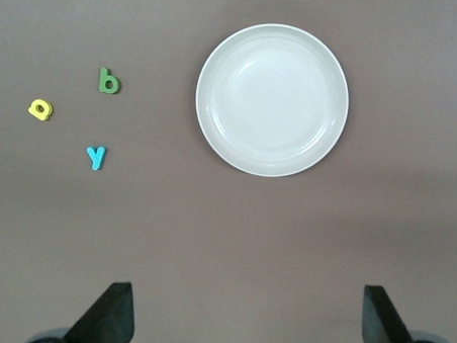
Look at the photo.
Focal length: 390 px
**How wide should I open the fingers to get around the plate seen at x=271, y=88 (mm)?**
Somewhere near 198 millimetres.

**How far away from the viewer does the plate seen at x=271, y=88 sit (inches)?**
20.7 inches, roughly.

